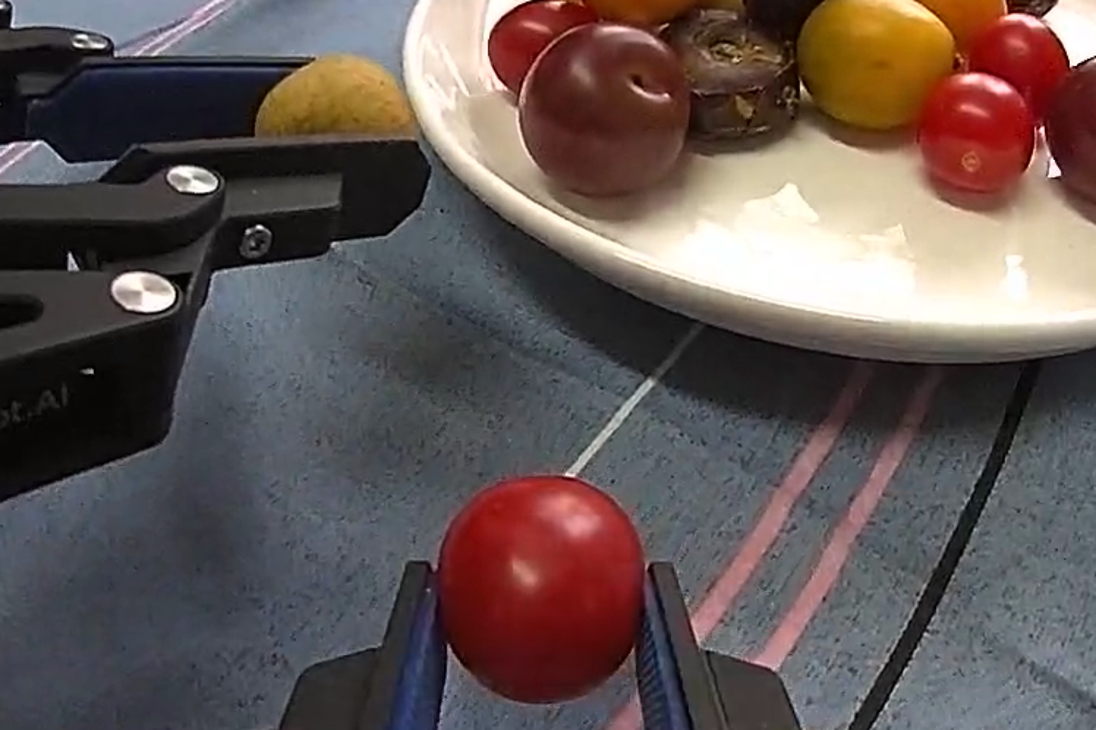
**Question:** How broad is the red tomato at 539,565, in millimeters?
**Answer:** 26 mm

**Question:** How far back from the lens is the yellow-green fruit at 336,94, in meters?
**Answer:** 0.144 m

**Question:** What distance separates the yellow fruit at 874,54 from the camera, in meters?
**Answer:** 0.203 m

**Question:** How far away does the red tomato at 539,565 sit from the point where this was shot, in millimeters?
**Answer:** 110 mm

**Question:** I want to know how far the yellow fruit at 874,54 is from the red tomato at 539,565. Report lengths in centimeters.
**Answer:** 15.9 cm

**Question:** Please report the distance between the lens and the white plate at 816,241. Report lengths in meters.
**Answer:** 0.200 m

